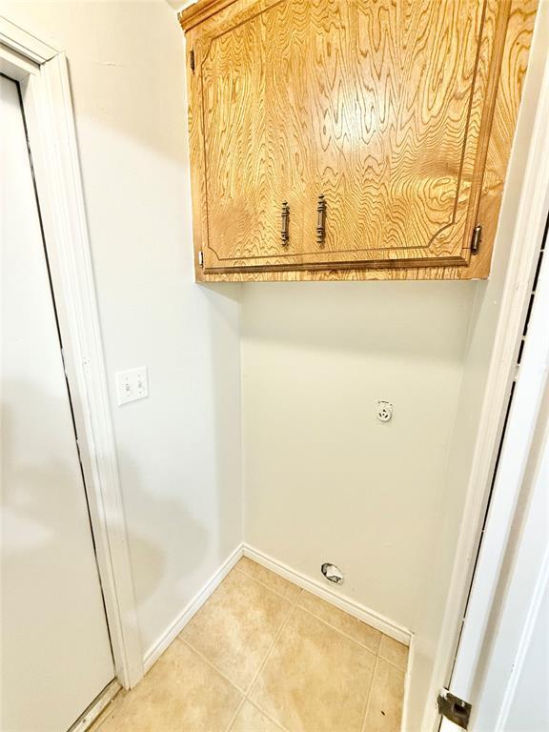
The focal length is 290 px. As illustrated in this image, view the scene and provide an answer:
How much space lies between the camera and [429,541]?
3.82ft

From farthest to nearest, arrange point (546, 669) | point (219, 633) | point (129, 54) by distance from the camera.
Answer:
1. point (219, 633)
2. point (129, 54)
3. point (546, 669)

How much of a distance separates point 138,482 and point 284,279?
90 cm

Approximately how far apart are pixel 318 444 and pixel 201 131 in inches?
52.0

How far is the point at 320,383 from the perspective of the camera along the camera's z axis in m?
1.29

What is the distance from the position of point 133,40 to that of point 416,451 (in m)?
1.64

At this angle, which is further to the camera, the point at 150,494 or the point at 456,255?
the point at 150,494

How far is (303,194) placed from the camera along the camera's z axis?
878 mm

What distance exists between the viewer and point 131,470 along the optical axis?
1.03 m

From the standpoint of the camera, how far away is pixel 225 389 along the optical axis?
1425 millimetres

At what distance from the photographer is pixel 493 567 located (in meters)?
0.41

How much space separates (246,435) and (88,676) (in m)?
1.05

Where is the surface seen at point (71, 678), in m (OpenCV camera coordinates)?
(-0.69, 1.06, 0.98)

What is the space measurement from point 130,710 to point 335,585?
940 millimetres

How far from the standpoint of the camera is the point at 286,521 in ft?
5.07

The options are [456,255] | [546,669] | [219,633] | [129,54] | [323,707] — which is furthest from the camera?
[219,633]

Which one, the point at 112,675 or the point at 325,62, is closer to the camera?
the point at 325,62

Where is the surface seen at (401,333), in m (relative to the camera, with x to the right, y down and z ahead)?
(0.48, -0.12, 1.08)

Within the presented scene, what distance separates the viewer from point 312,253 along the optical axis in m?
0.90

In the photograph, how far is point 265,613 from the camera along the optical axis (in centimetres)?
142

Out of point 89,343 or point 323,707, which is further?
point 323,707

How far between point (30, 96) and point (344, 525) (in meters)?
1.80

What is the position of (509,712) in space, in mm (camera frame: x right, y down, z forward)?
(313, 461, 385)
